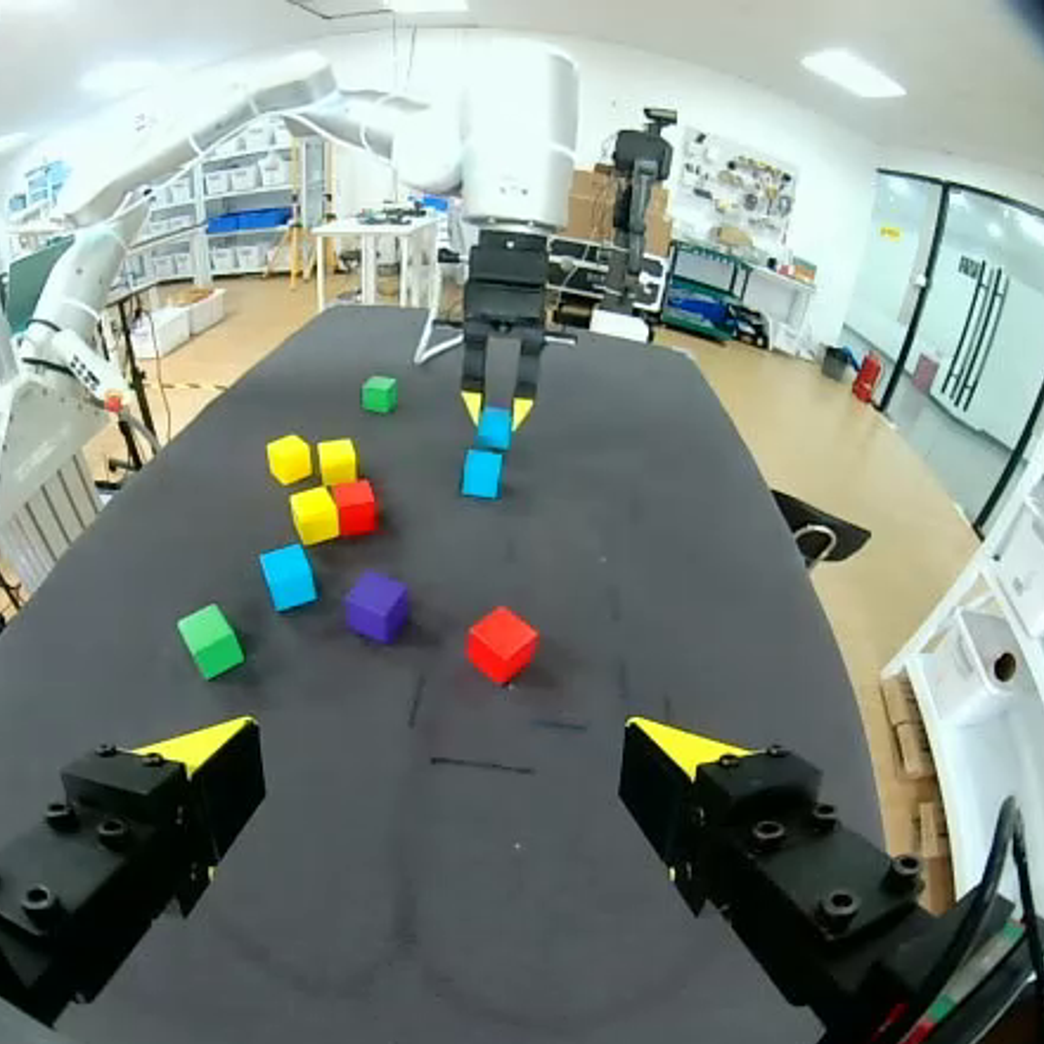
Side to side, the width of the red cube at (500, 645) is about 4 centimetres.
